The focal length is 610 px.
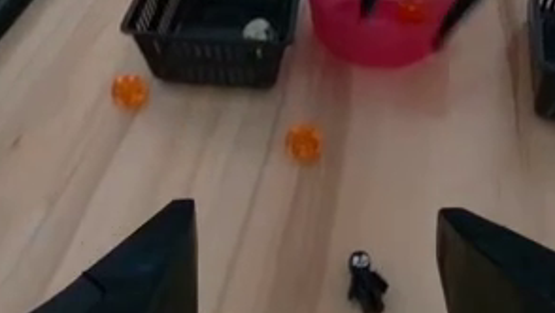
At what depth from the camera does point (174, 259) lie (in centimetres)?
8.3

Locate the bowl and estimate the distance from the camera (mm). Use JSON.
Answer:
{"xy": [352, 32], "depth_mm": 436}

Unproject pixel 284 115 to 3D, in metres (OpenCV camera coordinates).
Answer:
(0.005, -0.028, 0.415)

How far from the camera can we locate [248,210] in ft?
1.194

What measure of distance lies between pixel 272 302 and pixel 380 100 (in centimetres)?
17.2

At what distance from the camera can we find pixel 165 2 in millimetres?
462

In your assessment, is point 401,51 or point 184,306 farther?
point 401,51

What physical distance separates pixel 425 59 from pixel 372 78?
0.047 m

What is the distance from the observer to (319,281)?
1.090 ft

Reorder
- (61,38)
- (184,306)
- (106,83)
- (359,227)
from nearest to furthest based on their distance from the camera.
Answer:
1. (184,306)
2. (359,227)
3. (106,83)
4. (61,38)

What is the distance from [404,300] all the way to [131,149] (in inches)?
7.60

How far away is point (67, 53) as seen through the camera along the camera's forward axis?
458mm

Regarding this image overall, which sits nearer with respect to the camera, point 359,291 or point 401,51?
point 359,291

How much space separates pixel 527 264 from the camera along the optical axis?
8.3 centimetres

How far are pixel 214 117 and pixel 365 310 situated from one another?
16.8 centimetres

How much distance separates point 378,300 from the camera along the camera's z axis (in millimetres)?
317

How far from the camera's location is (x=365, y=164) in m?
0.387

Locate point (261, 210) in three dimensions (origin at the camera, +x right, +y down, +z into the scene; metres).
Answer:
(-0.009, 0.032, 0.364)
